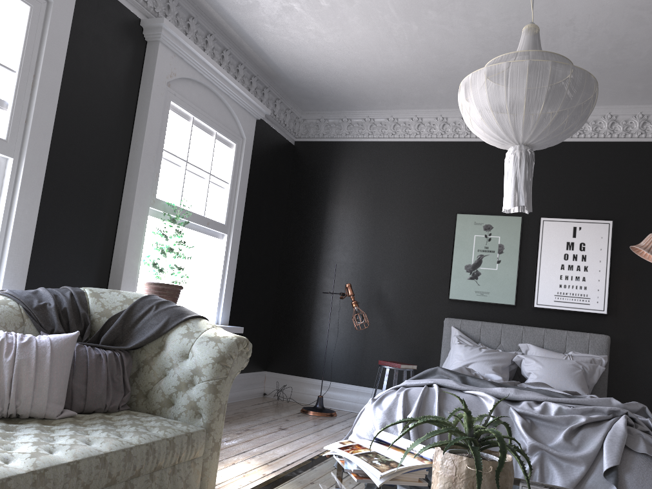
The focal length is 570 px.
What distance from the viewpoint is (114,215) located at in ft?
15.7

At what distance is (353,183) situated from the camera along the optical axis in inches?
301

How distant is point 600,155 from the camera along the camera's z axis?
6649mm

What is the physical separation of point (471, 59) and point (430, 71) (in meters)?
0.52

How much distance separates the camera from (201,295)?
21.0 feet

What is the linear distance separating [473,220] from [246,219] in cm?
275

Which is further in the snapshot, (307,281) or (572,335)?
(307,281)

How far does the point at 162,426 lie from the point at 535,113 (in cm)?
261

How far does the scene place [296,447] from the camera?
4.85 metres

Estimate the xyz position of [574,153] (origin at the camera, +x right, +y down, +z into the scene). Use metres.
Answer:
(2.92, -1.07, 6.75)

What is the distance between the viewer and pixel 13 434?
248cm

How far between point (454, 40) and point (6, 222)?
13.8 feet

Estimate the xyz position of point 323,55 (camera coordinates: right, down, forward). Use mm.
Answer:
(-28, -2031, 6203)

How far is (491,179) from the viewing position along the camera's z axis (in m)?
7.03

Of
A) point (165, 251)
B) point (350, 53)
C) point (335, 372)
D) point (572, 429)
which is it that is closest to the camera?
point (572, 429)

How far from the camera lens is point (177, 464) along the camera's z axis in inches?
117

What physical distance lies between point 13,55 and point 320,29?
114 inches

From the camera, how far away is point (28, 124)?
12.5 ft

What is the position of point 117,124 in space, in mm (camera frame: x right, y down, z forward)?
(-1725, -995, 4756)

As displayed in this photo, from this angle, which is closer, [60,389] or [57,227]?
[60,389]

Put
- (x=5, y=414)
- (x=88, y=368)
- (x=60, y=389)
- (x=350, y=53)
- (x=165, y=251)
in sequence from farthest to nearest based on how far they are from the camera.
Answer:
1. (x=350, y=53)
2. (x=165, y=251)
3. (x=88, y=368)
4. (x=60, y=389)
5. (x=5, y=414)

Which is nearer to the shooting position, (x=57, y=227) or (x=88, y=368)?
(x=88, y=368)

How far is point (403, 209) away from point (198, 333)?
4368mm
